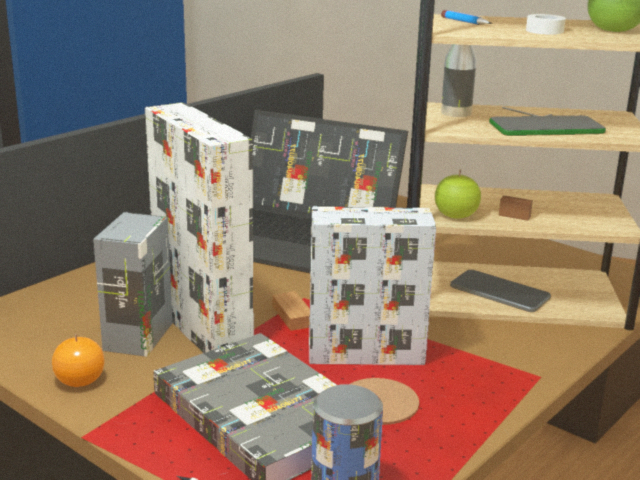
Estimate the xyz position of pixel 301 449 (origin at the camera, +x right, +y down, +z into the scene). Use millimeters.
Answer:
(-20, 232, 1001)

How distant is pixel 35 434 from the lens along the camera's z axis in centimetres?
157.6

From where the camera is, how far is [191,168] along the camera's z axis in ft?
3.812

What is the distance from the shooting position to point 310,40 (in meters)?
3.784

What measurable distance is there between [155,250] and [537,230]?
545 millimetres

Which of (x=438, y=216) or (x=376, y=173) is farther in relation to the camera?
(x=376, y=173)

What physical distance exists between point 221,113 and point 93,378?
2.300 ft

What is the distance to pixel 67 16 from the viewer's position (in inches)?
112.06

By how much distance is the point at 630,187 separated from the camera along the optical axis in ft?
11.734

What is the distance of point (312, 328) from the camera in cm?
121.1

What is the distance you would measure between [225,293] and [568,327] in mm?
522

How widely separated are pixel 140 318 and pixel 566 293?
2.187 ft

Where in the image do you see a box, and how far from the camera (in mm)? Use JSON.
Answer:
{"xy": [133, 283], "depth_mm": 1199}

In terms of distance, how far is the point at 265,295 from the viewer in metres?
1.421

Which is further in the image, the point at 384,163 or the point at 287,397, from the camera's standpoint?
the point at 384,163

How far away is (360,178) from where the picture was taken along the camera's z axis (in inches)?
65.26

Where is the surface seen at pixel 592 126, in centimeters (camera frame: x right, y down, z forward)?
(38.9, -16.2, 129.1)

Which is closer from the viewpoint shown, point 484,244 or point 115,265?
point 115,265
